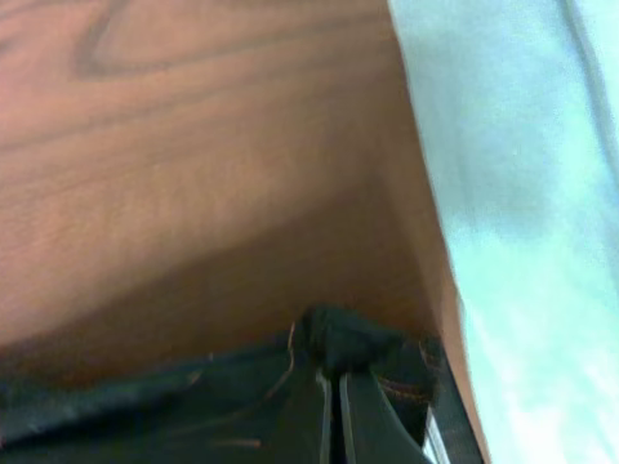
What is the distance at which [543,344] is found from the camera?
6.95 inches

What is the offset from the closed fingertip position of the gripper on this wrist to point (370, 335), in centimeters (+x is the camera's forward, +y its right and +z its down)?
(9.6, 2.3, 1.3)

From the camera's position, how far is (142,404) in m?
0.210

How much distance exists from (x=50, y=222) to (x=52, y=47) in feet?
0.315

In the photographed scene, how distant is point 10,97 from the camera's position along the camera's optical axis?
0.772 ft

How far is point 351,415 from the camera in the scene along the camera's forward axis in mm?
67

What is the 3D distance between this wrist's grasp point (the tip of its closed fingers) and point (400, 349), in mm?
102

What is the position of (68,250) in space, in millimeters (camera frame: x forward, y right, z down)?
(223, -124, 10)

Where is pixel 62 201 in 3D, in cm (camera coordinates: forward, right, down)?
(22.5, -12.9, -1.6)

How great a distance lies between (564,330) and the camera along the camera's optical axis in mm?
175

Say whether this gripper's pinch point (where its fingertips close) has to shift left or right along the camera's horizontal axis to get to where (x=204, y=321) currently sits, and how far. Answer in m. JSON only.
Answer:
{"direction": "left", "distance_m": 0.056}

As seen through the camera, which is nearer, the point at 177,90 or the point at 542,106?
the point at 542,106

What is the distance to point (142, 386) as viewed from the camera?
0.689 feet

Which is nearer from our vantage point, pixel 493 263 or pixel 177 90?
pixel 493 263

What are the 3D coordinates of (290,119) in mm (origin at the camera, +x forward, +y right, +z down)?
(208, -9, -56)

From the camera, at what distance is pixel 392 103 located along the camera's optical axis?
0.200 meters

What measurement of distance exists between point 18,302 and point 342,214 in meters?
0.175

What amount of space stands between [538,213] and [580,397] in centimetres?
8.1

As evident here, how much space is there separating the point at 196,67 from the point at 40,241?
122mm

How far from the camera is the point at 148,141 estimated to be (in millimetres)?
220

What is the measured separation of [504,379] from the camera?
180 millimetres

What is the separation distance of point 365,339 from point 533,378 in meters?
0.075

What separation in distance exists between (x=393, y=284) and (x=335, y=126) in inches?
3.18

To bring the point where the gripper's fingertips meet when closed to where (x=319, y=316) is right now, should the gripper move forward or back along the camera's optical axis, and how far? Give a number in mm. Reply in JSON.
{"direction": "forward", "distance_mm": 102}

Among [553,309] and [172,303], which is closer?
[553,309]
